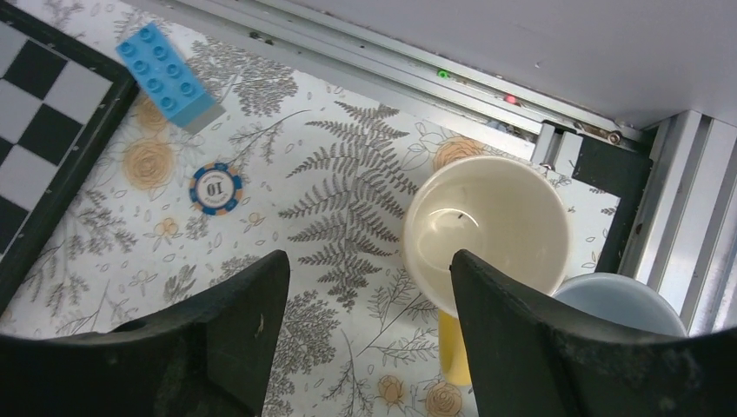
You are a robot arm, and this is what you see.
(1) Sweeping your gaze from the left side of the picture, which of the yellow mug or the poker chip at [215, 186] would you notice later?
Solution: the yellow mug
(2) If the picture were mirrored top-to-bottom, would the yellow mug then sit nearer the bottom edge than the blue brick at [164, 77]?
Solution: no
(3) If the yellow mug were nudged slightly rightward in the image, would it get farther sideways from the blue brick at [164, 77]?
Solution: yes
